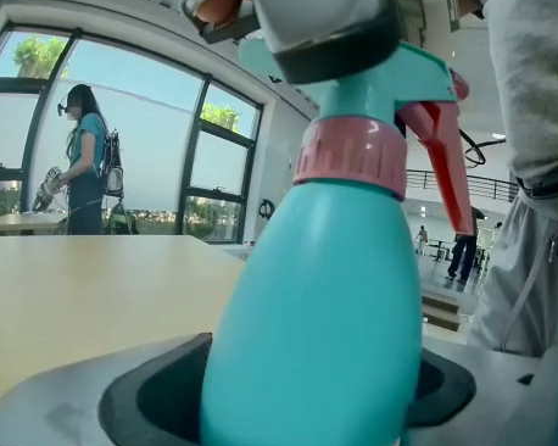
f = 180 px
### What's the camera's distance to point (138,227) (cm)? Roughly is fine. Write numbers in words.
One hundred seventy-nine centimetres

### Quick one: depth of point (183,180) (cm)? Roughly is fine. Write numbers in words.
Two hundred seven centimetres

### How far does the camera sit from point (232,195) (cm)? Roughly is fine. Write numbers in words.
Two hundred fifty-nine centimetres

